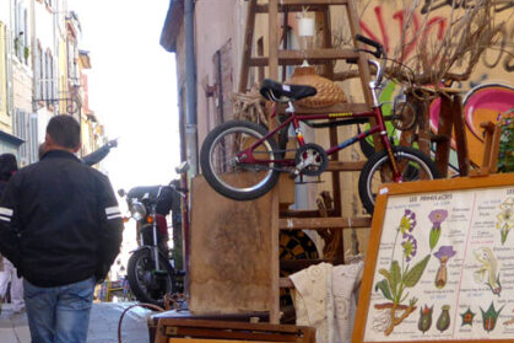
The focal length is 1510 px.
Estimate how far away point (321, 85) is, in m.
9.10
